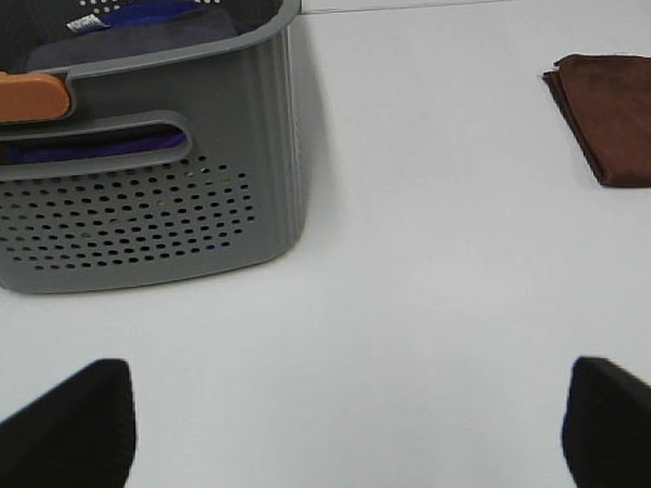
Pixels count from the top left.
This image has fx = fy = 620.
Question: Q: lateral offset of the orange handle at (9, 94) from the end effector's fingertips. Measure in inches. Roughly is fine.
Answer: Roughly 6 in left for the orange handle at (9, 94).

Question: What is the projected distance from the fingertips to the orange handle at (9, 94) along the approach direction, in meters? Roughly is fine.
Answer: Roughly 0.19 m.

